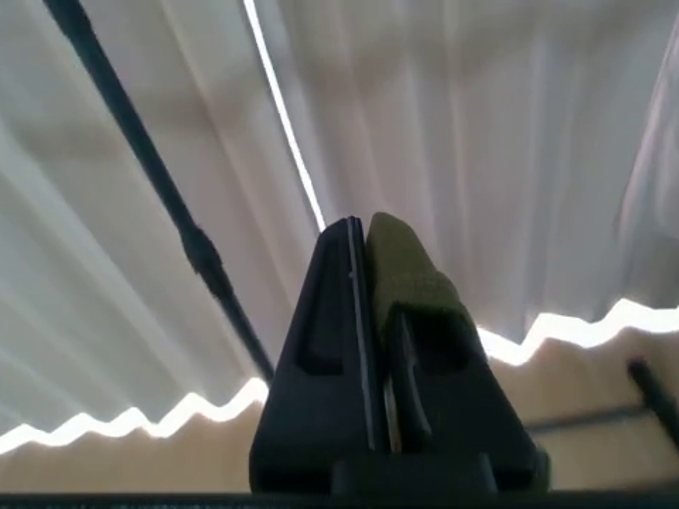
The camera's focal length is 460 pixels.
Q: So which is further, point x=204, y=177 or point x=594, y=306?
A: Point x=594, y=306
Q: what depth is point x=163, y=334 at
A: Roughly 105.0cm
Q: What is the depth value of point x=558, y=381?
A: Roughly 115.8cm
